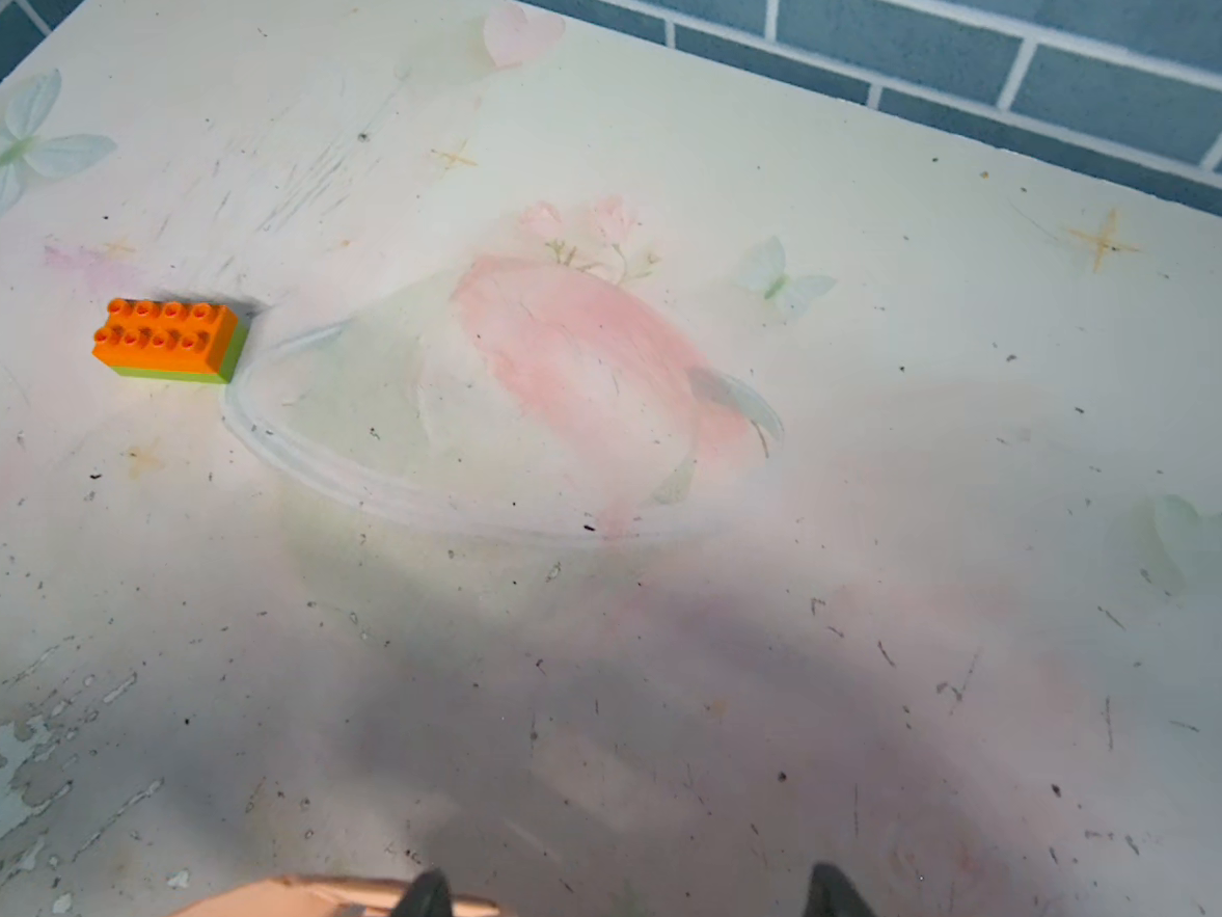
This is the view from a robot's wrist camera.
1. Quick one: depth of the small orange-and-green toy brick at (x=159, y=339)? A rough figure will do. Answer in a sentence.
The range from the camera to the small orange-and-green toy brick at (x=159, y=339) is 35 centimeters.
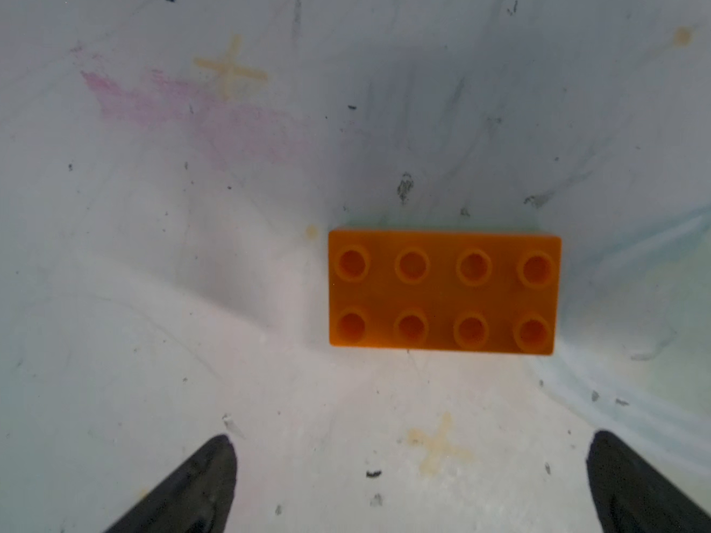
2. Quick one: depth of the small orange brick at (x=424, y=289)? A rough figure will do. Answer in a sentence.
The range from the camera to the small orange brick at (x=424, y=289) is 10 centimeters.
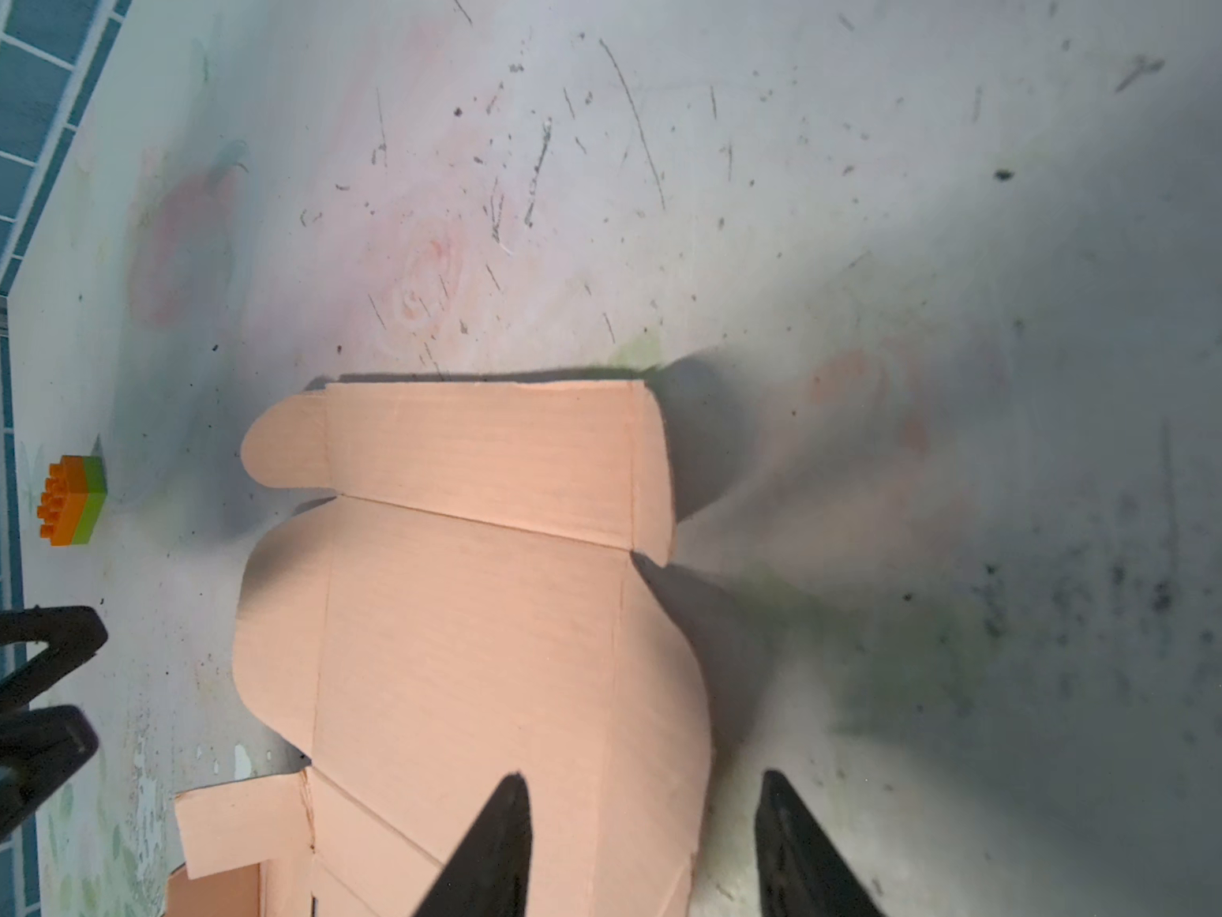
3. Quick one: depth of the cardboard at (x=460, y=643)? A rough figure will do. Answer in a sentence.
The range from the camera to the cardboard at (x=460, y=643) is 17 centimeters.
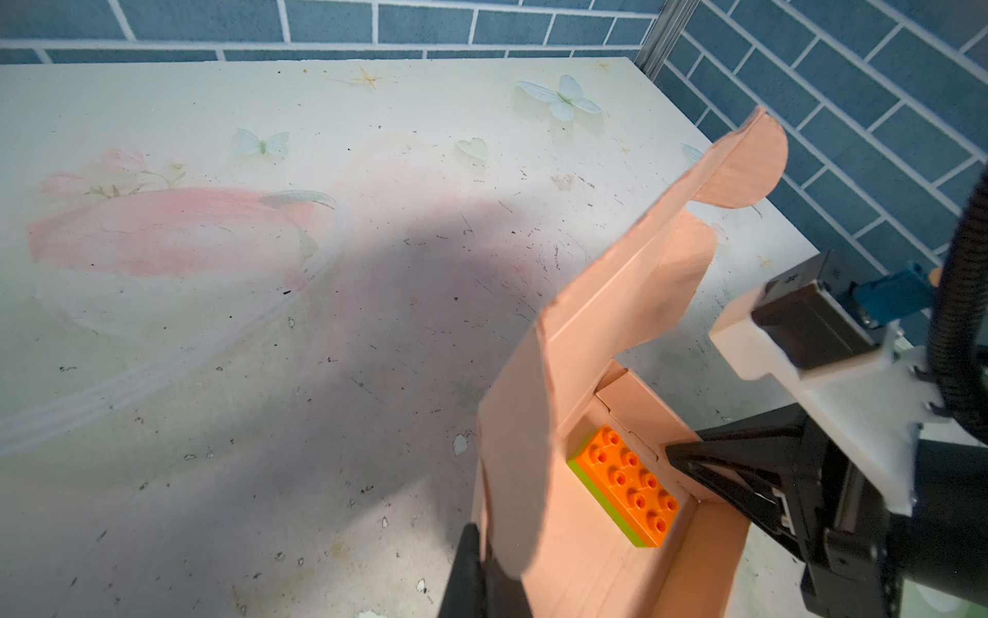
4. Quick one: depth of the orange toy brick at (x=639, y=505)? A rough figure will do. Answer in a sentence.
The range from the camera to the orange toy brick at (x=639, y=505) is 21 centimeters.
